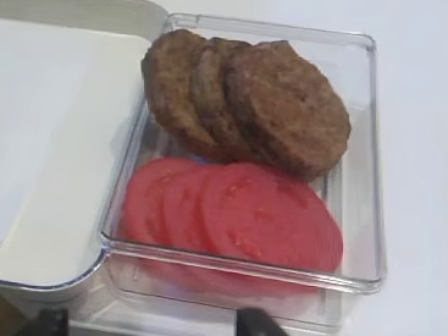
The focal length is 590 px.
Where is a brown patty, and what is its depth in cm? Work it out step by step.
Pixel: (286, 106)
Endpoints: (233, 55), (337, 159)
Size in pixels = √((337 - 233)² + (159 - 55)²) = 147 px
Real size ≈ 8.4 cm
Distance = focal length · real size / size in pixels = 590 · 8.4 / 147 = 33.7 cm
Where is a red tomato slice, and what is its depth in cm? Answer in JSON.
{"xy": [264, 216], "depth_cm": 31.8}
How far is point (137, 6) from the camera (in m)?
0.44
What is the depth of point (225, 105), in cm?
33.2
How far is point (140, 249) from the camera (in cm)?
28.6
